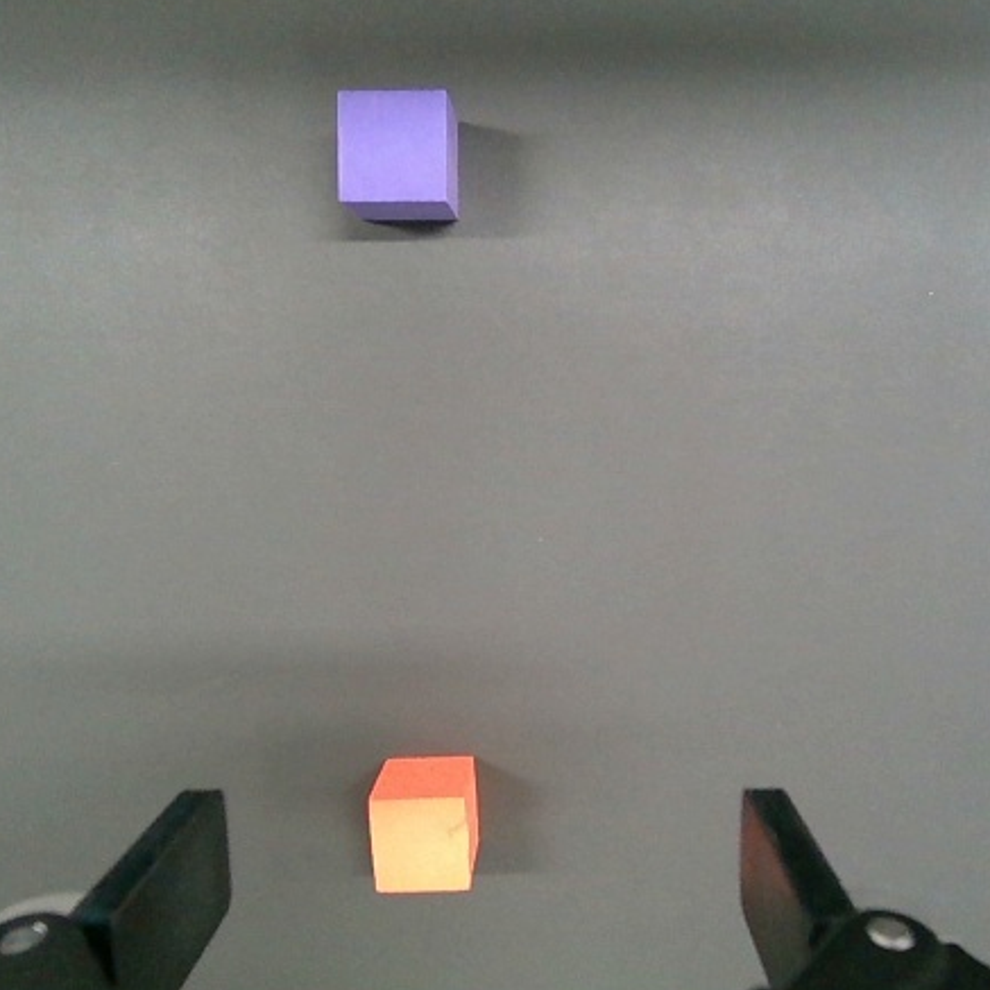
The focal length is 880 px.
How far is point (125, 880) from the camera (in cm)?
12.3
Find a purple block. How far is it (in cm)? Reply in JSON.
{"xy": [397, 152], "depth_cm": 48.5}
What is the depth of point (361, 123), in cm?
48.3
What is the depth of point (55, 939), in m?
0.105
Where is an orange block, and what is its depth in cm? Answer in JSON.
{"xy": [427, 825], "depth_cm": 54.1}
